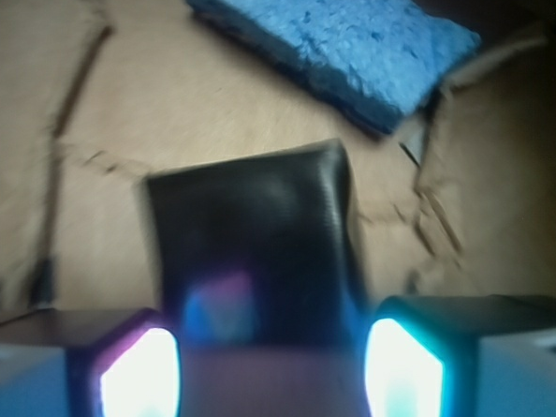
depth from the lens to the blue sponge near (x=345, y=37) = 7.0 cm
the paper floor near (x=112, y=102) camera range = 8.3 cm
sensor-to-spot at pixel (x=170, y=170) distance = 8.4 cm
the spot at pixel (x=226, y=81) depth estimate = 8.7 cm
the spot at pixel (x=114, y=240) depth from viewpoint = 8.1 cm
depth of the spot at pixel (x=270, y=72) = 8.9 cm
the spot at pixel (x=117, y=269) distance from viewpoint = 8.0 cm
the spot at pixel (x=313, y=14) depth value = 6.9 cm
